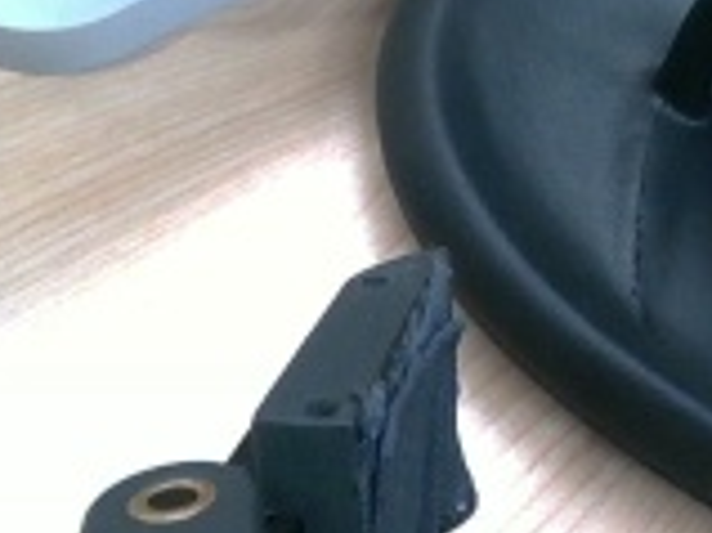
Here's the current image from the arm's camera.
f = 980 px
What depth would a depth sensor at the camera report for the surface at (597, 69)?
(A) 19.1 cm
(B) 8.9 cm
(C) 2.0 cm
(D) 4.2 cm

A

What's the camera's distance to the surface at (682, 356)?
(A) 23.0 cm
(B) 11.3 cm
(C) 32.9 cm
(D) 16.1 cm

D

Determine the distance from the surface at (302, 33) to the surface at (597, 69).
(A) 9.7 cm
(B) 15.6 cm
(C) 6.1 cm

C

